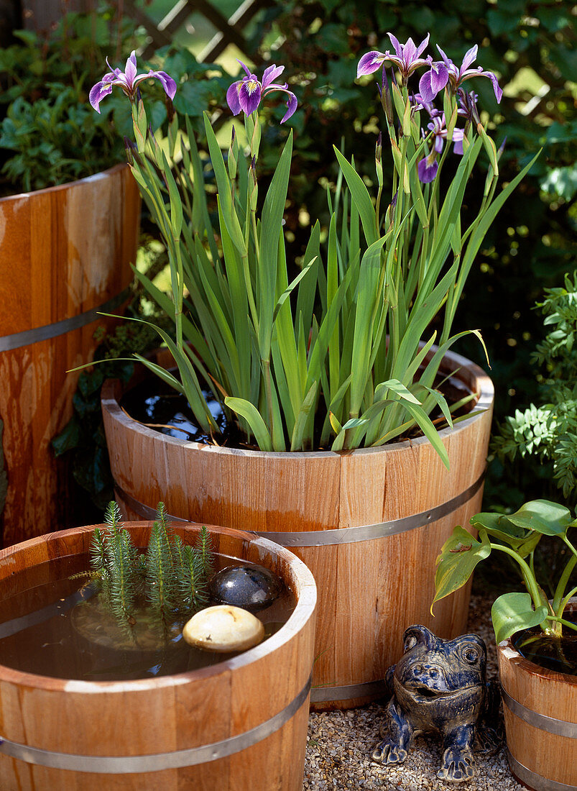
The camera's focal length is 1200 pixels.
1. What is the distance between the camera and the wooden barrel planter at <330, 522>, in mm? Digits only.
1845
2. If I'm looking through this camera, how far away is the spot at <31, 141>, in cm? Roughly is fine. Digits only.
250
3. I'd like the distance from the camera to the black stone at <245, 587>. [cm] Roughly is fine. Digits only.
168
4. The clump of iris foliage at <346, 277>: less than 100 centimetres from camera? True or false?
False
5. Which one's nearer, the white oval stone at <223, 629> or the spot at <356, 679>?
white oval stone at <223, 629>
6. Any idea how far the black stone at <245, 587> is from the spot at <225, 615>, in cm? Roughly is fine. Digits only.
8
